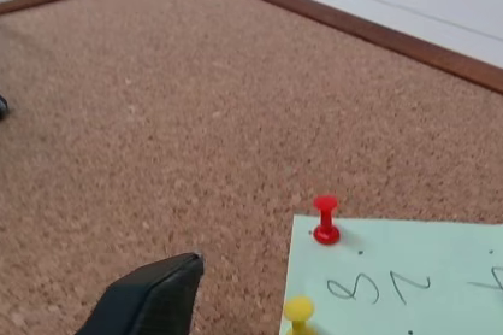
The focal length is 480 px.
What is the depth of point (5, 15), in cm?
26.8
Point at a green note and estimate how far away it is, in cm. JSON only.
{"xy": [425, 291], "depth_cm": 12.1}
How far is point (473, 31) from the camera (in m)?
0.276
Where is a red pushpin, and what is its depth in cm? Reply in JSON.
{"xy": [325, 218], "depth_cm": 13.0}
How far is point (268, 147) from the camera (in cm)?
16.8
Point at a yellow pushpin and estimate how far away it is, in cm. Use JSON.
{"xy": [300, 324], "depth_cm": 10.4}
